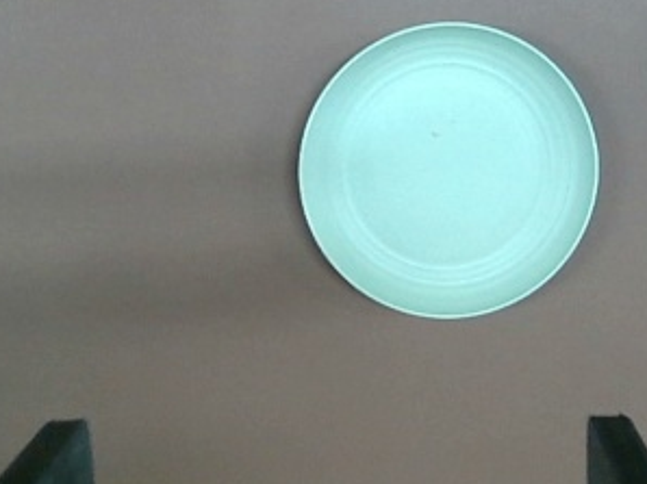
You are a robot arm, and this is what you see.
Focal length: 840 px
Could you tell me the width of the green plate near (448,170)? Something like 22.5 centimetres.
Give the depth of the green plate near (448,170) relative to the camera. Estimated at 64.4 centimetres.
